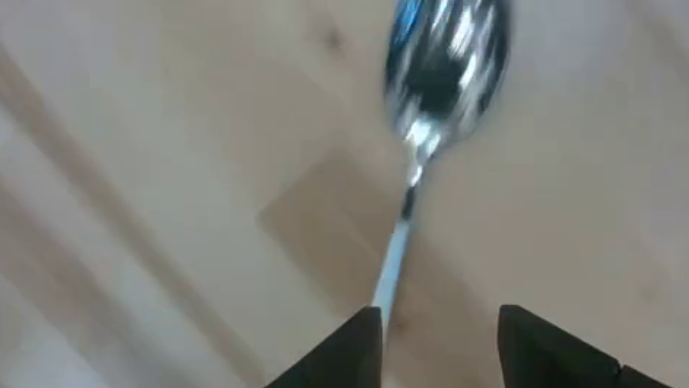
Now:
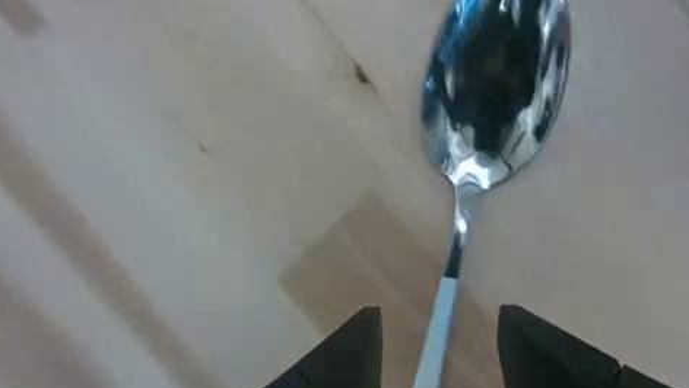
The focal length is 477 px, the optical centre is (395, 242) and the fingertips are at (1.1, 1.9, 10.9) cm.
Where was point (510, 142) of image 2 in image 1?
[457, 108]
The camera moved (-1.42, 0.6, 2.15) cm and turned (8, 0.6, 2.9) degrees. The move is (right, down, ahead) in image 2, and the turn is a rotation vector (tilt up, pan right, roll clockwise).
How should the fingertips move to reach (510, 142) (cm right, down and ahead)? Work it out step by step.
Same point in image 1: (457, 108)
Lens distortion: small
With the camera's turn undone = (457, 108) rotated by (-8, -0.6, -2.9) degrees = (445, 175)
Parallax in x = 445 - 510 = -65 px
Pixels from centre = 445 - 395 = 50 px
Depth = (focal length · move right - pixels from centre · move ahead) / parallax = (477 · (-1.42) - 50 · 2.15) / (-65) = (-677.34 - 107.5) / (-65) = -784.84 / (-65) = 12.1 cm
Right of the camera = (x - centre x) · depth / focal length = (510 - 395) · 12.1 / 477 = 2.9 cm
Down from the camera = (y - centre y) · depth / focal length = (142 - 242) · 12.1 / 477 = -2.5 cm
From the fingertips = (right, down, depth) - fingertips = (2.9, -2.5, 12.1) - (1.1, 1.9, 10.9) = (1.8, -4.4, 1.2) cm
Is that point where the fingertips would close? no
